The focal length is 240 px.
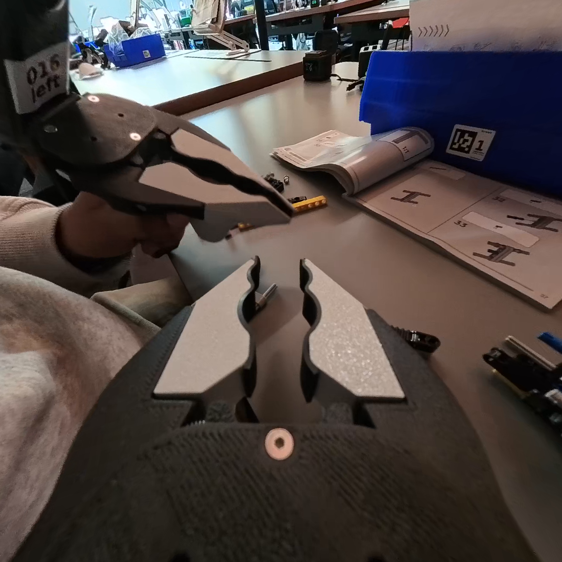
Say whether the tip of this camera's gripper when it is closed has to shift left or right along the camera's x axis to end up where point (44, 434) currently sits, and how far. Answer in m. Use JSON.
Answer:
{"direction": "left", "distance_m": 0.114}

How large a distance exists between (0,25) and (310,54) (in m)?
0.746

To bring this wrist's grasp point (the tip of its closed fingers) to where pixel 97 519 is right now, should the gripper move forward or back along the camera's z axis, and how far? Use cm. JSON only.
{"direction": "back", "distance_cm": 11.3}

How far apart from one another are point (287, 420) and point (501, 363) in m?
0.120

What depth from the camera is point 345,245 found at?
0.222 metres

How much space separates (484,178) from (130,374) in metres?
0.350

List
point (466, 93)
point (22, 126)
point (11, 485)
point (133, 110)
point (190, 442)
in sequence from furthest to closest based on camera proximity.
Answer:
1. point (466, 93)
2. point (133, 110)
3. point (22, 126)
4. point (11, 485)
5. point (190, 442)

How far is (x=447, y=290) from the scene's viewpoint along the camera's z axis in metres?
0.176

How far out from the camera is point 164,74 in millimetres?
961

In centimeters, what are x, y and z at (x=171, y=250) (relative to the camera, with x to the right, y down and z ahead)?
(-11.1, -3.1, 24.0)

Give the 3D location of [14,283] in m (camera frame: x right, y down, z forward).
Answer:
(-0.181, 0.002, 0.160)

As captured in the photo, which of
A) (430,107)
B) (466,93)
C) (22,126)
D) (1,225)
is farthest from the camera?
(430,107)

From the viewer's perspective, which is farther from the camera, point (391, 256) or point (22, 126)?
point (391, 256)

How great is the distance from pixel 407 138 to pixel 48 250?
1.245 ft

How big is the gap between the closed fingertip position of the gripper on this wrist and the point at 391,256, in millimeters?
110

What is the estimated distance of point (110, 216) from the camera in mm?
184

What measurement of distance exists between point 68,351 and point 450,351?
0.796 ft

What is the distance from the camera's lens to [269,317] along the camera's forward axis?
0.183m

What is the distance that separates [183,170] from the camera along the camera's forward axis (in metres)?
0.157

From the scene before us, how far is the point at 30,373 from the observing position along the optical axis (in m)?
0.123

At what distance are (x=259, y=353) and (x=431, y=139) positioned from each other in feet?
1.018

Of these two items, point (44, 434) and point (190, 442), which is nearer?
point (190, 442)

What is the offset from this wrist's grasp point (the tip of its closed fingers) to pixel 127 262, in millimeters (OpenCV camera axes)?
(-157, -5, 88)

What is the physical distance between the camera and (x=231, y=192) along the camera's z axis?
161 mm

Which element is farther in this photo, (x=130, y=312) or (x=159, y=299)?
(x=159, y=299)

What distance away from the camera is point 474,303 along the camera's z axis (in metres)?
0.167

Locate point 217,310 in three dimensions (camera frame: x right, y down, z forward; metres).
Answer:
(-0.025, 0.012, 0.092)
